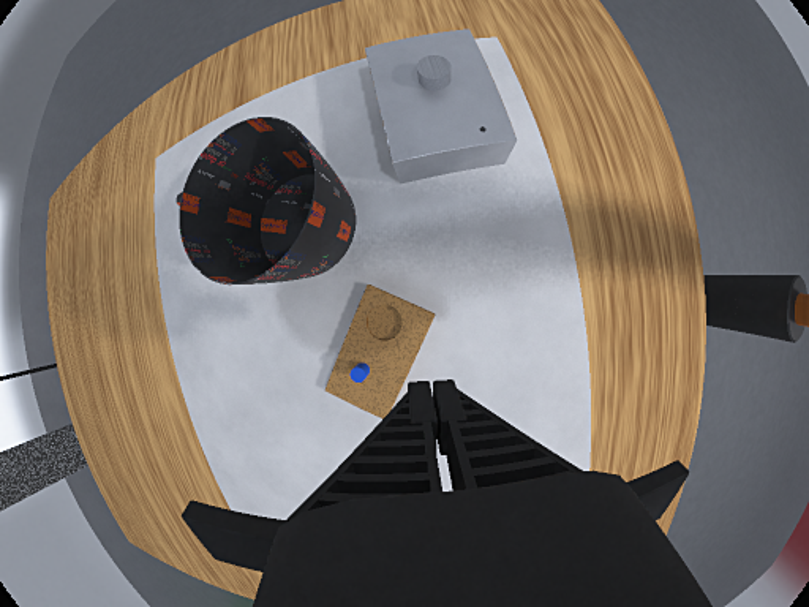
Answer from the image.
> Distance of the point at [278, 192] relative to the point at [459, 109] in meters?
0.156
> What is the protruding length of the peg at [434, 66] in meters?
0.014
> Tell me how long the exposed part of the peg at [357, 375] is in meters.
0.014
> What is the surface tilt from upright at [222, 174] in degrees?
2
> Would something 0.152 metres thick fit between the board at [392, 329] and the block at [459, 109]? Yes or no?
no
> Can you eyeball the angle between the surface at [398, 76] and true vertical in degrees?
90
